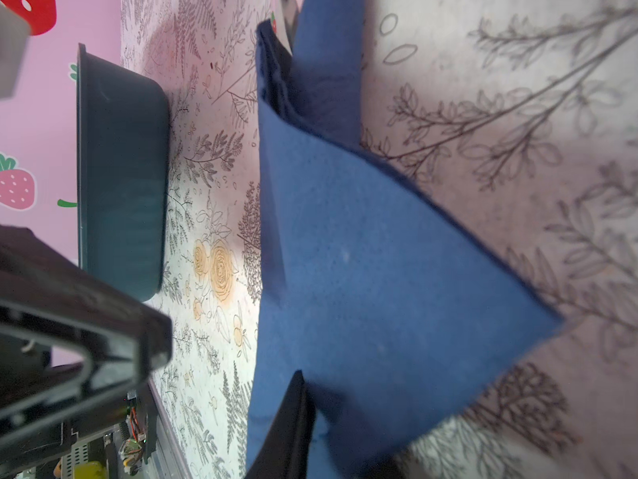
The spot at pixel [189, 208] is farther from the camera than the spot at pixel [212, 158] by 3.9 centimeters.
The spot at pixel [151, 236] is farther from the camera than the spot at pixel [573, 144] by 22.6 centimeters.
The spot at pixel [364, 18] is farther from the camera than the spot at pixel [618, 117] by 4.1 centimeters.
The direct distance between the spot at pixel [515, 452] and the spot at pixel [618, 117] works out to 6.9 centimeters.
